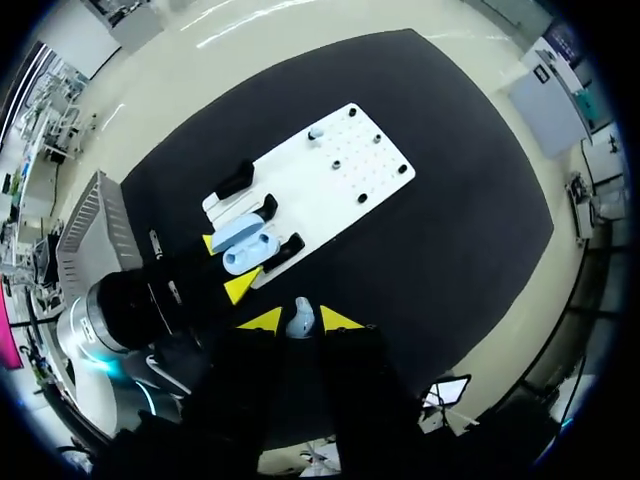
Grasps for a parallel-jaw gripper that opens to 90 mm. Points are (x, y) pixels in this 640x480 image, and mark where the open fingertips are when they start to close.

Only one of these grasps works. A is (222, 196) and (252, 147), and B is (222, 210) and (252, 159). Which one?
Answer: B

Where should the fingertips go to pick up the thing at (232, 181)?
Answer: [[218, 205], [261, 164]]

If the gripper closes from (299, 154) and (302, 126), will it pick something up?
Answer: No

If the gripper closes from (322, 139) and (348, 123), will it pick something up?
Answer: No

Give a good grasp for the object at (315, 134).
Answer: [[304, 149], [329, 132]]

